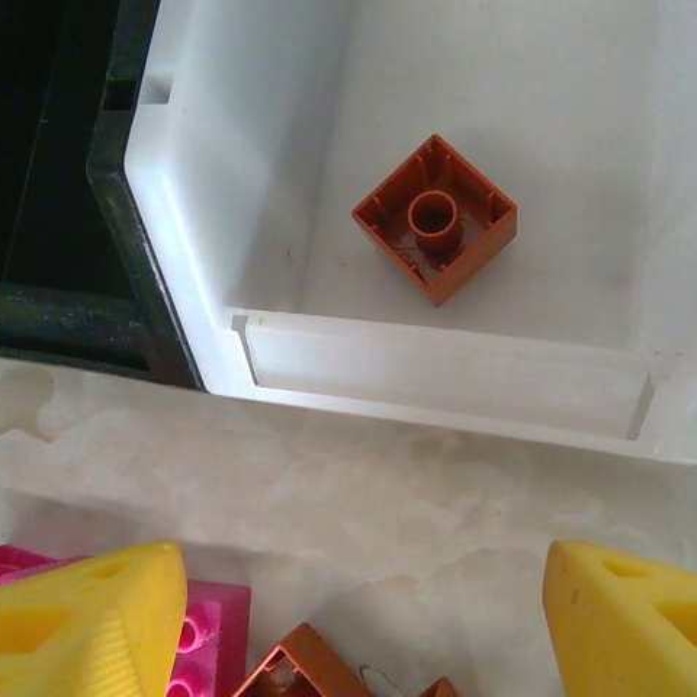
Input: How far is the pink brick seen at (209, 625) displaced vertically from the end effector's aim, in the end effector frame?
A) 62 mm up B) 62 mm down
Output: B
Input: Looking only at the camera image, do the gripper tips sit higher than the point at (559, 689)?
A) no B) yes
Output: B
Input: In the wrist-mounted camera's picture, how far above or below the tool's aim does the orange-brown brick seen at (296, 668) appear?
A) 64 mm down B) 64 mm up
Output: A
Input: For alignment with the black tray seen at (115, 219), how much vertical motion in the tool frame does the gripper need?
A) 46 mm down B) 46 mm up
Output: B
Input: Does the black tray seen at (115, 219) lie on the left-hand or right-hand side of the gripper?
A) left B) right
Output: A
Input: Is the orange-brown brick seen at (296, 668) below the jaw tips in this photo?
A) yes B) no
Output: A
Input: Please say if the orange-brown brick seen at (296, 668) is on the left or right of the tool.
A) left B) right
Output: A
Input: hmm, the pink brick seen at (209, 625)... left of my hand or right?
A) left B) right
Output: A
